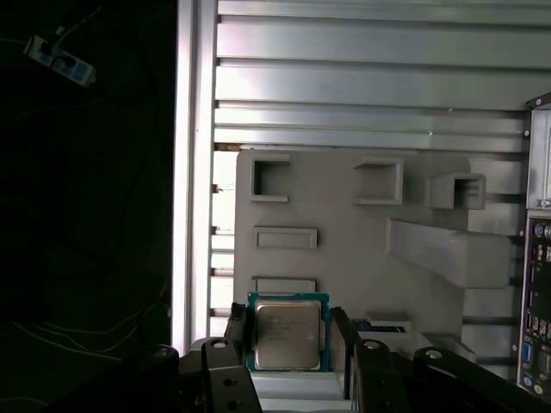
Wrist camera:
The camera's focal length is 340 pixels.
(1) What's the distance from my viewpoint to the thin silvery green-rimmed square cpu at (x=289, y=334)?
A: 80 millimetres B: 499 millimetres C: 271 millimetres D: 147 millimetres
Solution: D
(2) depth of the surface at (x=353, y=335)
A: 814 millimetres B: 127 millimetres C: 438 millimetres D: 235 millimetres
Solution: B
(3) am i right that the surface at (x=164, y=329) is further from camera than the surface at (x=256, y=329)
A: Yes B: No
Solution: A
